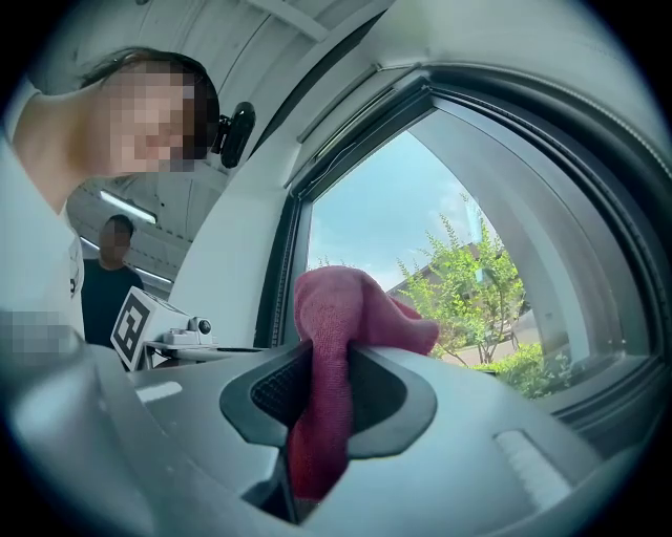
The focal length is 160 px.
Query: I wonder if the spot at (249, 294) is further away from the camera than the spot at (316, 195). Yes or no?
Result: No.
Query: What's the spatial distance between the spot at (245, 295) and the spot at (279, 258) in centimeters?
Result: 16.8
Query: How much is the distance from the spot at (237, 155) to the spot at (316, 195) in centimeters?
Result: 59.4
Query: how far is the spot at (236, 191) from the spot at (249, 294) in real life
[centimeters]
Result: 38.9
